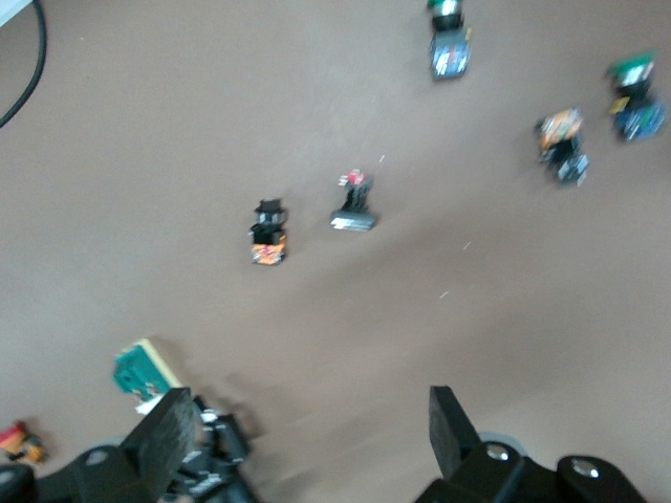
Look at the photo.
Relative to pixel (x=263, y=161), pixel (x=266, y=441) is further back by one hundred five millimetres.
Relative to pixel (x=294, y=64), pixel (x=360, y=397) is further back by one hundred millimetres.
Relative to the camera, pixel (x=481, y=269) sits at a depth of four hundred ninety-two millimetres.
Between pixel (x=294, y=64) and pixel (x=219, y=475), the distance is five hundred forty-three millimetres.
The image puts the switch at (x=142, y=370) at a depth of five hundred thirty-three millimetres.
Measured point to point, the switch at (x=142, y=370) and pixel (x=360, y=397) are two hundred ninety-three millimetres apart.
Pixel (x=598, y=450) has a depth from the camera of five hundred thirty-eight millimetres.
